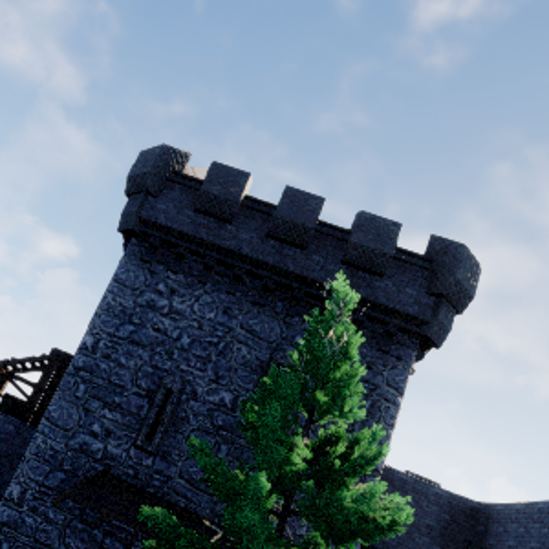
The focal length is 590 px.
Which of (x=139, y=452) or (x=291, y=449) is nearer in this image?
(x=291, y=449)

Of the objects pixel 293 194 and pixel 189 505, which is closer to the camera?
pixel 189 505

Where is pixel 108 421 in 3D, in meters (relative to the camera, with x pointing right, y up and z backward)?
(-5.02, -4.49, -16.93)

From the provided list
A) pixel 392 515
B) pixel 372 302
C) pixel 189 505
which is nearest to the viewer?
pixel 392 515

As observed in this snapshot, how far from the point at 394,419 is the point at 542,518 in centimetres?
423

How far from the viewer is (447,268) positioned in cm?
1958

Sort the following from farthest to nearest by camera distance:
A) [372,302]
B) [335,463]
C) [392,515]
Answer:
[372,302]
[335,463]
[392,515]

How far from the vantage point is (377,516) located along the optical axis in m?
8.88

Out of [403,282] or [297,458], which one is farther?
[403,282]

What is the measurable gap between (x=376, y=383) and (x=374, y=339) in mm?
1392

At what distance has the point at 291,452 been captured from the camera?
875cm

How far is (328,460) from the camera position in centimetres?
955

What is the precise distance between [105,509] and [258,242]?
9.48 m

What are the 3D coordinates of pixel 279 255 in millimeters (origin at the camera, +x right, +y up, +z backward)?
(15, 573, -19372)

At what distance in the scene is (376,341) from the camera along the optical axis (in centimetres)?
1917

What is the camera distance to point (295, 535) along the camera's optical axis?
16545 mm

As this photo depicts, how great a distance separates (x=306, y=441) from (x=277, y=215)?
1080cm

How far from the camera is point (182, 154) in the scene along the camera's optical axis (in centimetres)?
2048

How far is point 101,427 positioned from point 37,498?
2.72 metres

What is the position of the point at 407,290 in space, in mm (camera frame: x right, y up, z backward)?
(3929, -545, -19481)

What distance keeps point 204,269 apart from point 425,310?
6.94 meters

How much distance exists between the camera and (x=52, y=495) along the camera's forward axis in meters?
15.9

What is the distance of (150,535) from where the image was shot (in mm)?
15288
